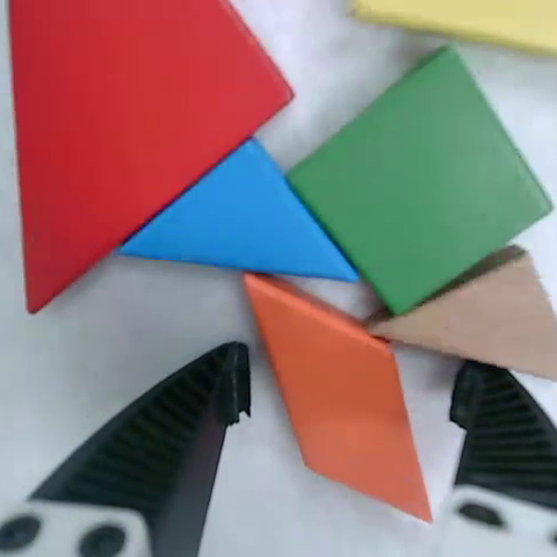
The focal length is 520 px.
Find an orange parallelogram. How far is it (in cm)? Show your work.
Pixel: (344, 400)
Opposite edges: (288, 414), (398, 376)
Apparent size = sqrt((398 - 288)^2 + (414 - 376)^2) = 116 px
Physical size ≈ 2.4 cm
Depth = focal length * physical size / apparent size = 520 * 2.4 / 116 = 10.8 cm
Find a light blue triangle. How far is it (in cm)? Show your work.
Pixel: (241, 223)
Opposite edges: (237, 268), (253, 139)
Apparent size = sqrt((253 - 237)^2 + (268 - 139)^2) = 130 px
Physical size ≈ 2.3 cm
Depth = focal length * physical size / apparent size = 520 * 2.3 / 130 = 9.2 cm
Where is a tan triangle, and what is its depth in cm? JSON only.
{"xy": [497, 323], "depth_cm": 9.5}
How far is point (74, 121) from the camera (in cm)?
8.7
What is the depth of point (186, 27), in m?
0.080
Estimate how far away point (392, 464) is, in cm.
11.3
